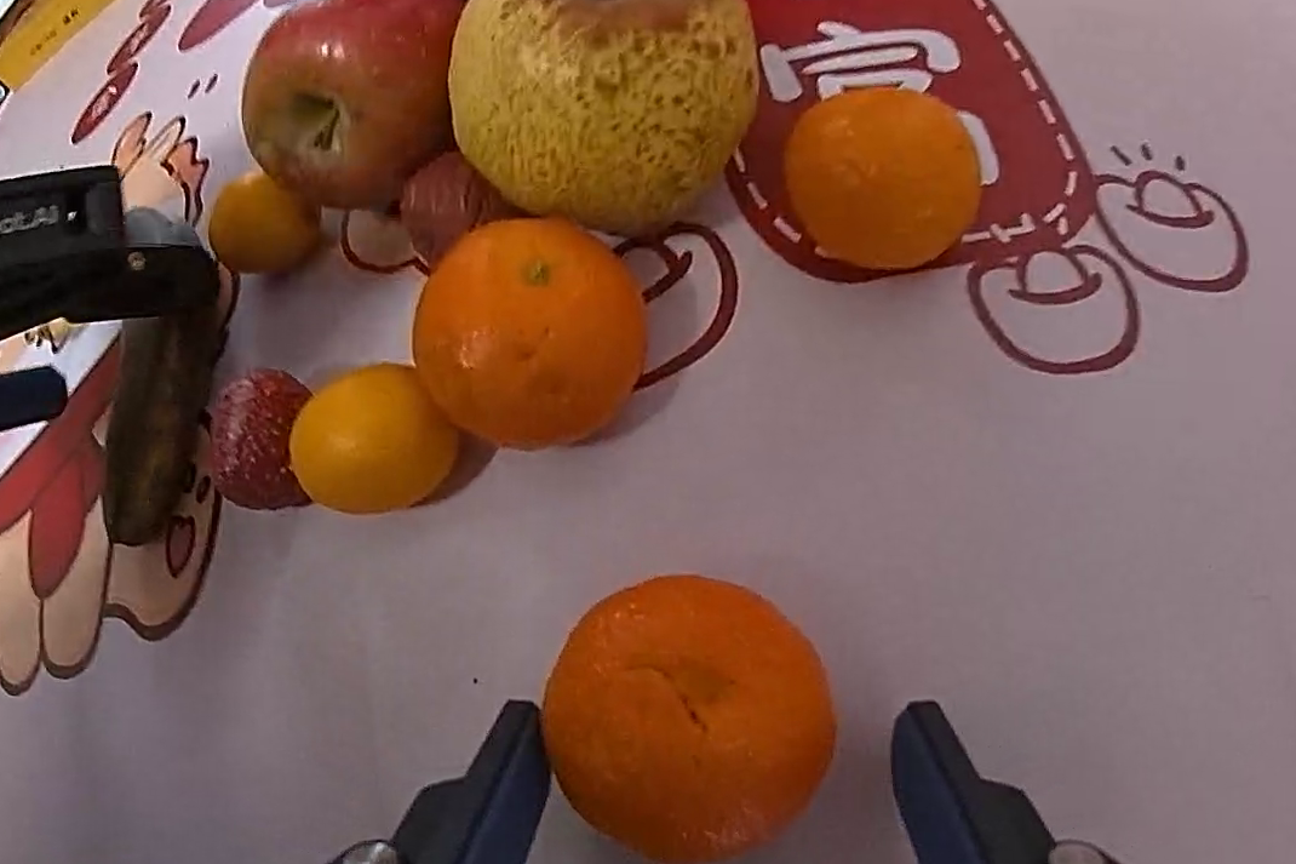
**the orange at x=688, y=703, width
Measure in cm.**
About 4.2 centimetres.

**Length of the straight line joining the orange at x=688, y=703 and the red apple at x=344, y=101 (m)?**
About 0.144 metres.

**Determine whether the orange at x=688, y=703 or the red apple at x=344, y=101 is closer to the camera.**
The orange.

